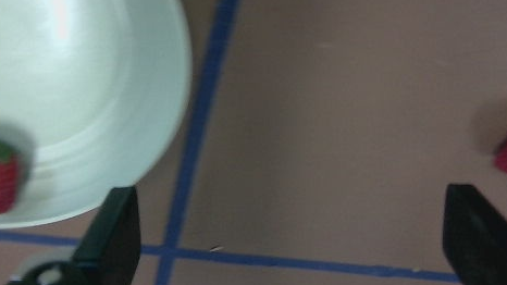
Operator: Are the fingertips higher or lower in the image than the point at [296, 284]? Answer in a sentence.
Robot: The fingertips are higher in the image.
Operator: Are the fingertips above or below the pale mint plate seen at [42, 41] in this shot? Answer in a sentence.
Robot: In the shot, the fingertips are below the pale mint plate seen at [42, 41].
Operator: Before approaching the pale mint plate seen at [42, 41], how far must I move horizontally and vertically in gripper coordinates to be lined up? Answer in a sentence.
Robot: The in-plane displacement from the gripper axis to the pale mint plate seen at [42, 41] amounts to 9.9cm left and 4.0cm up.
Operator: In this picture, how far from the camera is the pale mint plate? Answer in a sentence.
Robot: From where the picture was taken, the pale mint plate is about 21.0cm away.
